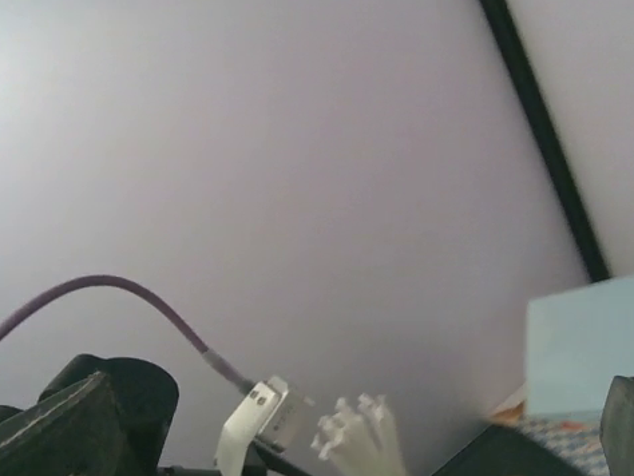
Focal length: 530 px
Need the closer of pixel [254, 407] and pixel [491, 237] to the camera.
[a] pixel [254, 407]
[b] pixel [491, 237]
a
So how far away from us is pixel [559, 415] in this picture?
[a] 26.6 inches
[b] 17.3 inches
a
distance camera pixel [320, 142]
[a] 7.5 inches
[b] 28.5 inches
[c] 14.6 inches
b
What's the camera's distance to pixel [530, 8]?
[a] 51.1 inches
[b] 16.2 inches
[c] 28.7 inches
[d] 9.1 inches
c
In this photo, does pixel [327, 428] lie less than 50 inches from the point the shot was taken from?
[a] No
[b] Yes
b
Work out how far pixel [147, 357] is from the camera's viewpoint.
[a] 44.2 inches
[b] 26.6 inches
b
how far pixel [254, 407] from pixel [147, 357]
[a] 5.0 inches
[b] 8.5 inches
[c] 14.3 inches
c
